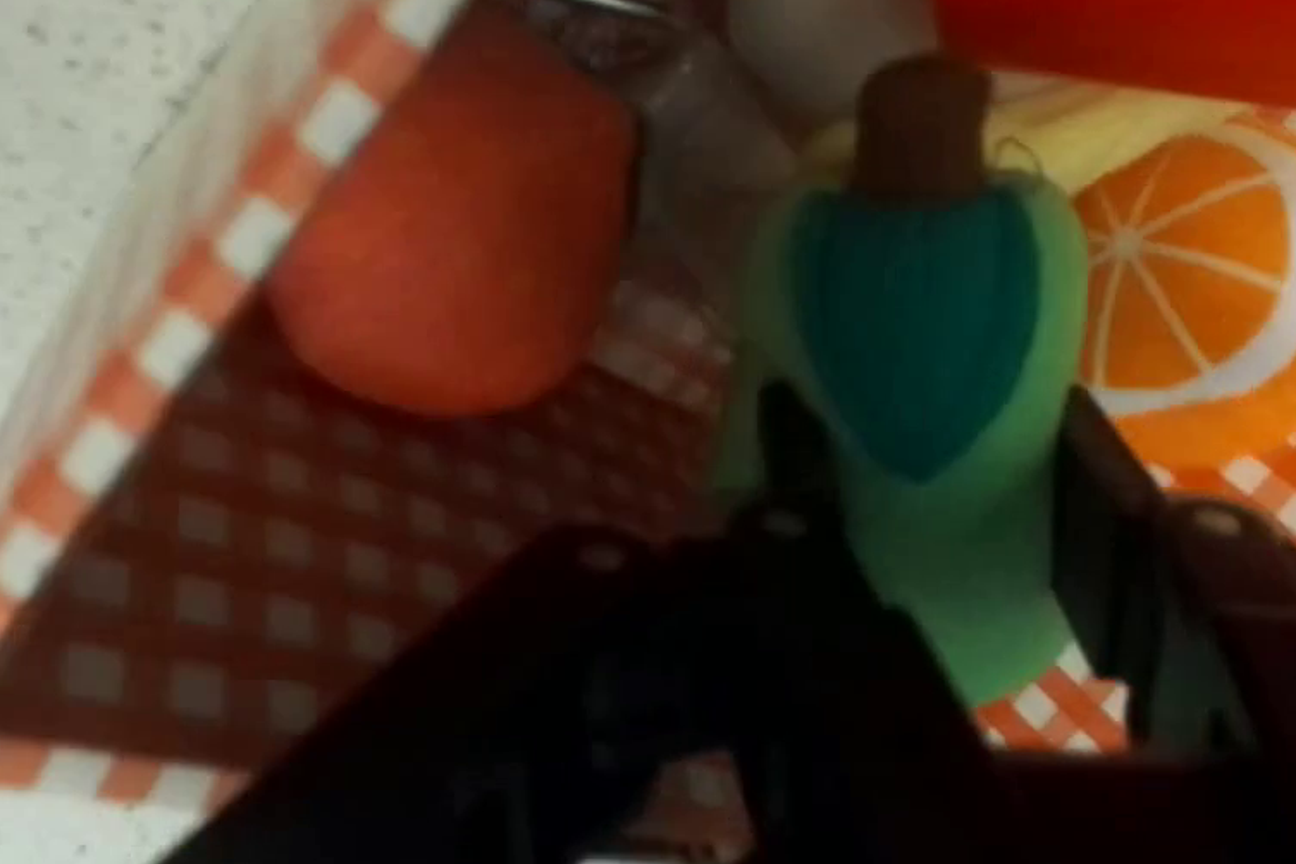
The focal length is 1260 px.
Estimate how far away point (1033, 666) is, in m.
0.15
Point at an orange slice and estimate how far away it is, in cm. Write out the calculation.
Pixel: (1236, 224)
Edge pixels: (1232, 124), (1242, 453)
Span in the image = sqrt((1242 - 1232)^2 + (453 - 124)^2) = 329 px
Physical span: about 4.8 cm
Depth = focal length * physical span / span in the image = 1260 * 4.8 / 329 = 18.4 cm
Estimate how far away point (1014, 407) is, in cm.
14.7
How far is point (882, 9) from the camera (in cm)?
17.1
